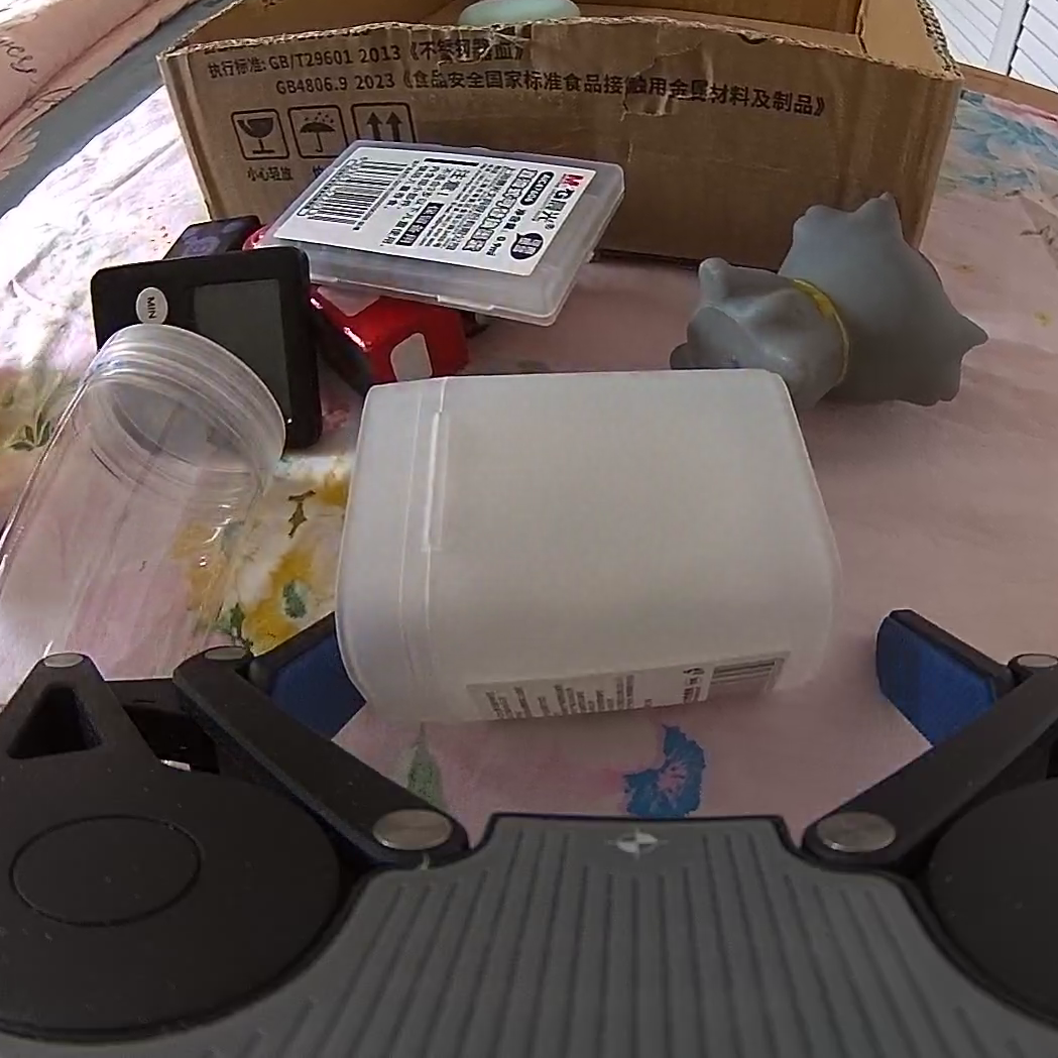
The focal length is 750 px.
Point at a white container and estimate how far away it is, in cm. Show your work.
Pixel: (582, 535)
Endpoints: (339, 557), (831, 527)
Size in pixels = sqrt((831 - 339)^2 + (557 - 527)^2) = 493 px
Physical size ≈ 8.2 cm
Depth = focal length * physical size / size in pixels = 750 * 8.2 / 493 = 12.5 cm
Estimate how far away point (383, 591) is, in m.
0.110
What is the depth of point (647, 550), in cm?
11.9
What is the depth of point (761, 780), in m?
0.132
